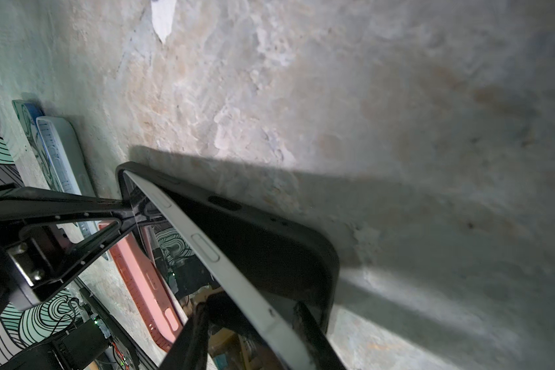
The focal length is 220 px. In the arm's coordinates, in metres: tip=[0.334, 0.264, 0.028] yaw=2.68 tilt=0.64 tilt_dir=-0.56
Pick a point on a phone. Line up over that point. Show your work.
Phone: pixel (290, 356)
Spot straight below the gripper: (274, 277)
Gap right in the image ≈ 0.027 m
Gap up in the image ≈ 0.022 m, after correcting for the viewing angle (in raw pixels, the point is below the landing spot)
Image right, in the arm's axes = (cos(yaw), sin(yaw)) = (cos(2.68), sin(2.68)) = (-0.895, 0.445)
Image up, in the arm's axes = (-sin(yaw), cos(yaw)) = (-0.445, -0.895)
Move = gap right × image right + gap up × image up = 0.027 × (-0.895, 0.445) + 0.022 × (-0.445, -0.895) = (-0.034, -0.008) m
Target = tip + move = (0.334, 0.264) + (-0.034, -0.008) = (0.300, 0.256) m
Length of the move = √((-0.034)² + (-0.008)²) = 0.035 m
Lined up before moving (within 0.02 m)? 0.035 ≥ 0.02, so no
